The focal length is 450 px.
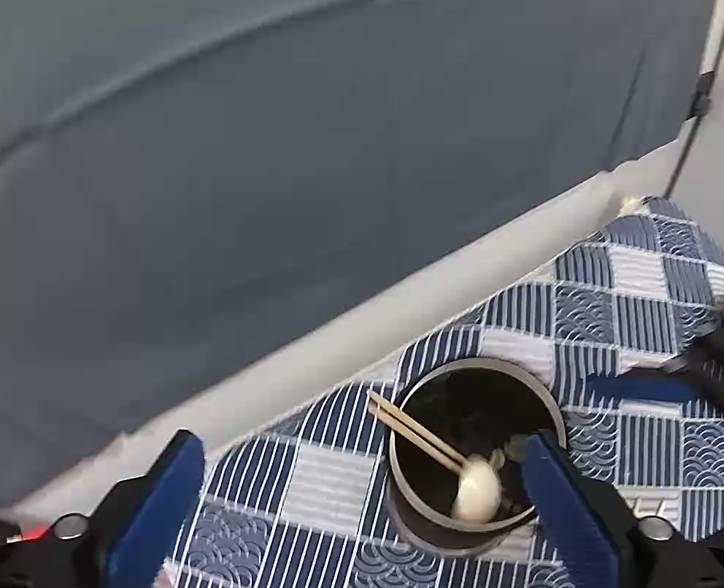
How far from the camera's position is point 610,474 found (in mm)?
339

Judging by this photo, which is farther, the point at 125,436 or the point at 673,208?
the point at 673,208

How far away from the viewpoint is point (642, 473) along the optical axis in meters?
0.333

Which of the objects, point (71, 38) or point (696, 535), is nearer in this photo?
point (71, 38)

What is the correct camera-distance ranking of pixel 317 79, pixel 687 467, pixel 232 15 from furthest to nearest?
pixel 687 467
pixel 317 79
pixel 232 15

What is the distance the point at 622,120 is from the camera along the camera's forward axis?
0.474 metres

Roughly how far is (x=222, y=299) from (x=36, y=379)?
0.173 metres

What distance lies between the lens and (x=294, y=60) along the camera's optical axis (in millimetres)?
235

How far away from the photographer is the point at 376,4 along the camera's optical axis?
23.1cm

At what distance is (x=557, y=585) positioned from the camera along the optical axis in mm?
290

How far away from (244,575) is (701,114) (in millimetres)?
939

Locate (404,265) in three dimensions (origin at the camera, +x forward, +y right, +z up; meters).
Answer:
(0.454, 0.043, 0.029)

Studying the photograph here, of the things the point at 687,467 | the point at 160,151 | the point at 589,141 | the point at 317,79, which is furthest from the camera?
the point at 589,141

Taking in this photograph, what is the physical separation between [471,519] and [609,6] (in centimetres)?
44.7

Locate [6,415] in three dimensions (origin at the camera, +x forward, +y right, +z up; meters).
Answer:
(0.286, -0.305, -0.100)

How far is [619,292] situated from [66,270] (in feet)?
1.708

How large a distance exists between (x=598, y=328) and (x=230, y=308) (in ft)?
1.191

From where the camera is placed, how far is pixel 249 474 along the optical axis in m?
0.378

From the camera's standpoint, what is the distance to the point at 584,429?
368 mm

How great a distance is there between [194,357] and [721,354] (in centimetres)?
38.6

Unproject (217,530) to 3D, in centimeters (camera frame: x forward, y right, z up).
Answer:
(34.8, -13.0, -21.0)

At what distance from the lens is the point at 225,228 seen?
0.979 ft
